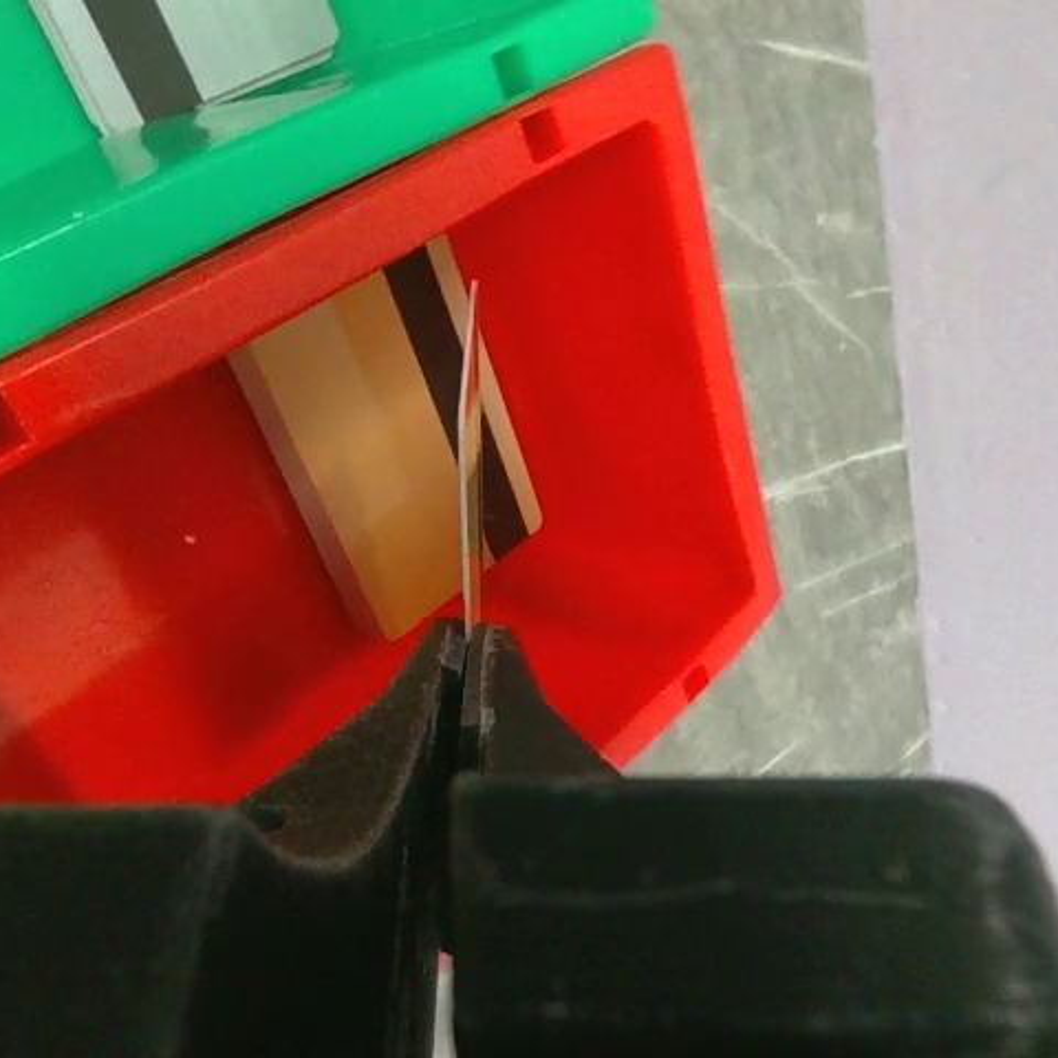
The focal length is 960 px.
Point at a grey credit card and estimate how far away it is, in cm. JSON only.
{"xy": [159, 56], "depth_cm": 17.7}
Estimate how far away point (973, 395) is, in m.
0.38
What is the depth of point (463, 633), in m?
0.14
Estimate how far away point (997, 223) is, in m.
0.34
